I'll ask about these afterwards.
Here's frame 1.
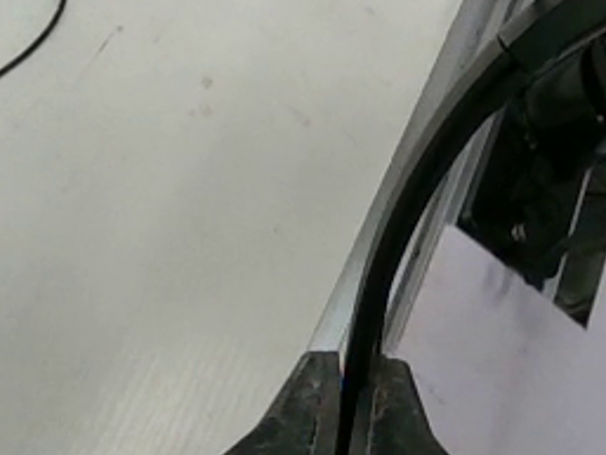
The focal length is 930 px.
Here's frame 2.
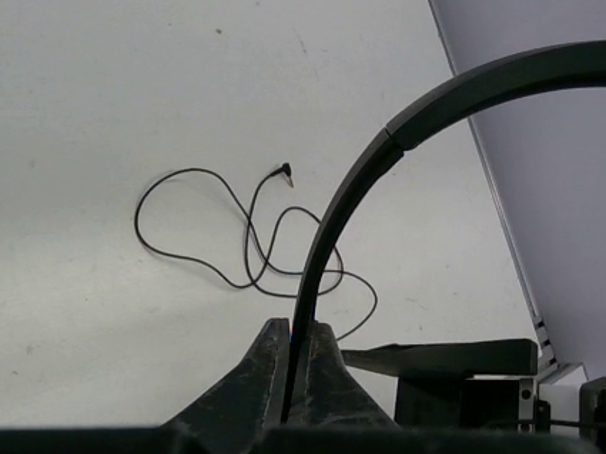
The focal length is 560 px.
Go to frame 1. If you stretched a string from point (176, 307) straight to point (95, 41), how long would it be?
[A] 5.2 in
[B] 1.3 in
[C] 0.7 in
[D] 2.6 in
A
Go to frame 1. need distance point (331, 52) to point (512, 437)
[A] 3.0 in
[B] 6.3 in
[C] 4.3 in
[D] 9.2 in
D
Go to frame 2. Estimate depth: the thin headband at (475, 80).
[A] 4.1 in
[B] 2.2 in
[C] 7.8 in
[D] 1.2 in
A
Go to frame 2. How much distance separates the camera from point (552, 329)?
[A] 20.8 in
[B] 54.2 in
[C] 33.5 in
C
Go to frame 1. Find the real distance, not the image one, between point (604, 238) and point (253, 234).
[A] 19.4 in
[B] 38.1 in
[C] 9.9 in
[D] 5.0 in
C
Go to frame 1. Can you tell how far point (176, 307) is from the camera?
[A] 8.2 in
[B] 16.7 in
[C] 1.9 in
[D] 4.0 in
B
